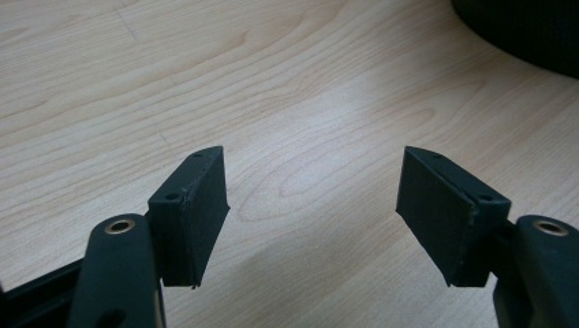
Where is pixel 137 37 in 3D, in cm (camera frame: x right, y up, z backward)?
(-11.1, 9.2, -21.5)

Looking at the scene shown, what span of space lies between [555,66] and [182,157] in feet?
0.791

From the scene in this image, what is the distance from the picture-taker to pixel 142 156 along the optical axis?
5.98 inches

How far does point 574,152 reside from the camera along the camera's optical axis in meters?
0.157

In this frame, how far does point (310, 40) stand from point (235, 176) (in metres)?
0.125

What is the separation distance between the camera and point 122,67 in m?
0.194

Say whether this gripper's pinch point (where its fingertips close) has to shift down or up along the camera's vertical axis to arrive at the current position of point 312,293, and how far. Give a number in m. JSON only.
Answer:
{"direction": "down", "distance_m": 0.042}

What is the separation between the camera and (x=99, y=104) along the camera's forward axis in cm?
17.4

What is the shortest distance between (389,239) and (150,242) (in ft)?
0.320

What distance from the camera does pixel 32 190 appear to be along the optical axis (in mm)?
139

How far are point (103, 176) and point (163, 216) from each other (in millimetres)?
96

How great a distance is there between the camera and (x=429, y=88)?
7.29 inches

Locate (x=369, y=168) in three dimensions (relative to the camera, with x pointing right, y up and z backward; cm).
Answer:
(4.0, -0.2, -14.9)

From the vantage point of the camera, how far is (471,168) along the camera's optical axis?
14.9cm

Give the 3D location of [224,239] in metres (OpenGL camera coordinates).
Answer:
(-0.028, -0.032, -0.126)

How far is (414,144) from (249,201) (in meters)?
0.092

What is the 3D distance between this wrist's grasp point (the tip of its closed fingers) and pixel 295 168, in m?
0.036

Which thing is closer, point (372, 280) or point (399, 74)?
point (372, 280)

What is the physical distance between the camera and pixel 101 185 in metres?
0.141

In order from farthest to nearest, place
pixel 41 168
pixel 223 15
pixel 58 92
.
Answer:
pixel 223 15, pixel 58 92, pixel 41 168

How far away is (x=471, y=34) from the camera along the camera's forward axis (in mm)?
222

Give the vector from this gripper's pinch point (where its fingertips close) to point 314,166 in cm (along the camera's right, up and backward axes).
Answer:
(0.3, 0.7, -3.6)

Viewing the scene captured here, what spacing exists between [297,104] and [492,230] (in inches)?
4.91

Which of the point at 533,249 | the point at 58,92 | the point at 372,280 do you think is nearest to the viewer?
the point at 533,249

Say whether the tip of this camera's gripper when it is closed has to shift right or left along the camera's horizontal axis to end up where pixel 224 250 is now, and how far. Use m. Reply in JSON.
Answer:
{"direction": "left", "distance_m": 0.037}

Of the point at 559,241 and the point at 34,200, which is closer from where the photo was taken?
the point at 559,241

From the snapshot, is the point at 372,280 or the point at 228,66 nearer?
the point at 372,280
